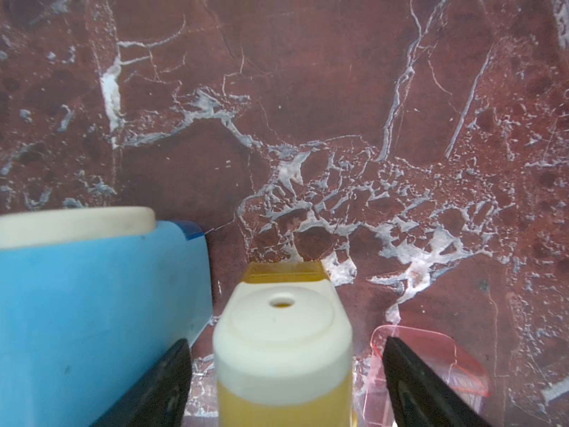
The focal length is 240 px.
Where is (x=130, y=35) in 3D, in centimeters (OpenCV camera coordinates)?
(-9.7, -10.5, 15.1)

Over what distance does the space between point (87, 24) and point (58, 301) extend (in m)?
0.169

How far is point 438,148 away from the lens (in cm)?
14.9

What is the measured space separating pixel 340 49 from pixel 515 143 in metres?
0.123

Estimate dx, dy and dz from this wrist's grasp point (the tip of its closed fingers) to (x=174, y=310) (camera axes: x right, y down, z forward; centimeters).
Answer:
(-4.7, -1.3, 0.3)

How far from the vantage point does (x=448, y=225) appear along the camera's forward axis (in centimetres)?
15.0

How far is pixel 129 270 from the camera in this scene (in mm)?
81

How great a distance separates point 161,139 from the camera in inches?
5.97

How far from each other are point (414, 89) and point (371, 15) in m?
0.051

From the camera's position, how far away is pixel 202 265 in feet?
0.442

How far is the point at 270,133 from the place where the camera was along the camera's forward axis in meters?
0.150

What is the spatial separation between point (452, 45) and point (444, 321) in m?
0.163

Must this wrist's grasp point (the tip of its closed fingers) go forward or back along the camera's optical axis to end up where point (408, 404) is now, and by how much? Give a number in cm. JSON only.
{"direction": "back", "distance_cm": 1.7}

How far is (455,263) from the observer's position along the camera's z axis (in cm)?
15.0

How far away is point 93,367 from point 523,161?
0.766 ft

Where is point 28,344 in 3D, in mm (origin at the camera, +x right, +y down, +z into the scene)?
(-73, 35, 69)

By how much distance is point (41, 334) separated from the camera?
0.227 feet

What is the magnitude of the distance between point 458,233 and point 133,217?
0.177 metres

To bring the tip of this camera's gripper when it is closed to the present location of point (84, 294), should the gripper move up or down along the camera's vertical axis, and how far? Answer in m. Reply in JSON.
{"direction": "up", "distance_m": 0.027}

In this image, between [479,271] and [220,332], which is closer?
[220,332]

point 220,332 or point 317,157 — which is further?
point 317,157

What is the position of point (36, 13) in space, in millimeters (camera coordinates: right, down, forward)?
(-156, -118, 152)

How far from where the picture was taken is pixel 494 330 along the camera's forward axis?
150 mm

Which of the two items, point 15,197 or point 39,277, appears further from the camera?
point 15,197

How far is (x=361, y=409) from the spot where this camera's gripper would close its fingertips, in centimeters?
10.0
